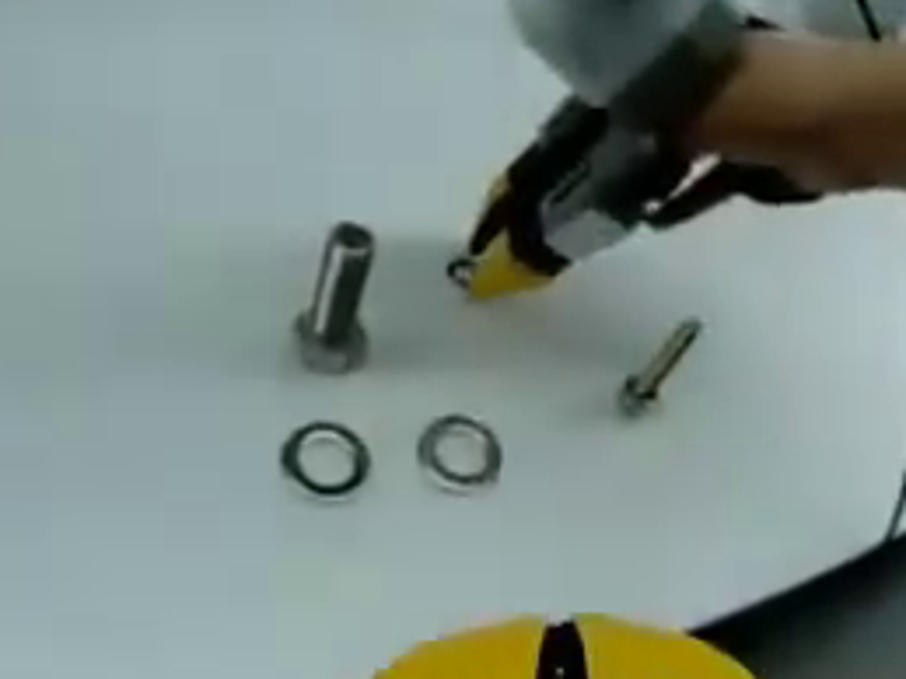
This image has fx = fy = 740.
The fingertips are 15 centimetres off the work surface.
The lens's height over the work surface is 26 centimetres.
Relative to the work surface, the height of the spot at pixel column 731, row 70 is 17 centimetres.
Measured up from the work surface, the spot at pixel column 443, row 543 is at 0 centimetres.
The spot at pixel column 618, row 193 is 10 centimetres above the work surface.
